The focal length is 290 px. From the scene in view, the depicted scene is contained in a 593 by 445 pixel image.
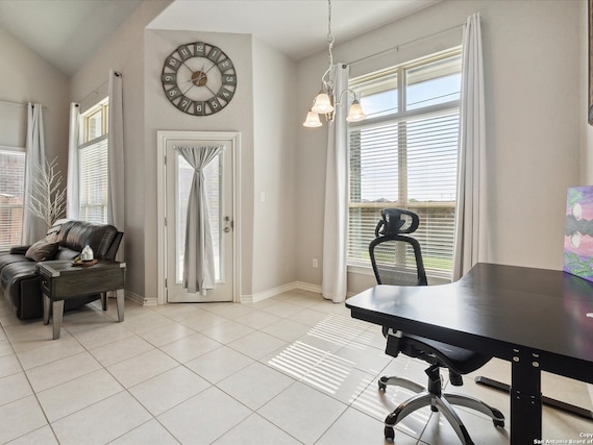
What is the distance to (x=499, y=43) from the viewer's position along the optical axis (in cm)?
274

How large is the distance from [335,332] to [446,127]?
7.87ft

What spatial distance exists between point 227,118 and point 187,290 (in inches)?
86.2

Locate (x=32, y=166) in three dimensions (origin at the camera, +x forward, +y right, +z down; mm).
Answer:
(5121, -4688, -1000)

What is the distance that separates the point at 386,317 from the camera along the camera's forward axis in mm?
1151

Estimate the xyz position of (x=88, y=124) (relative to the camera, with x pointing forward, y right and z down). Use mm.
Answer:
(5106, -3679, -1728)

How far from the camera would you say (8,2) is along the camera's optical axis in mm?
4252

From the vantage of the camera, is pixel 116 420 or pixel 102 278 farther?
pixel 102 278

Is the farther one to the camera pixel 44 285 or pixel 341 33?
pixel 341 33

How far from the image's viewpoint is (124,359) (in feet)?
7.59

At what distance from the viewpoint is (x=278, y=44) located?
12.6 feet

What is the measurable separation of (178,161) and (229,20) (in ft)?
5.64

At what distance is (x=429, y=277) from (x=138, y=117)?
13.0 ft

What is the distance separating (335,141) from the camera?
12.2ft

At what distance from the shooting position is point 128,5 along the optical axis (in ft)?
12.0

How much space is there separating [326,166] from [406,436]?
9.84 feet

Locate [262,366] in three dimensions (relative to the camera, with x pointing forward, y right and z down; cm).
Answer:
(224, -26, 110)

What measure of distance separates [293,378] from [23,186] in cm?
600

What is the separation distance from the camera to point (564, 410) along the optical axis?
1764 mm

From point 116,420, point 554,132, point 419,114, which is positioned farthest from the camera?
point 419,114

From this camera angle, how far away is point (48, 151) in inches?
213

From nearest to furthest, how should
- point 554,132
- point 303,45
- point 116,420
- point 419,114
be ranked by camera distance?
point 116,420 → point 554,132 → point 419,114 → point 303,45
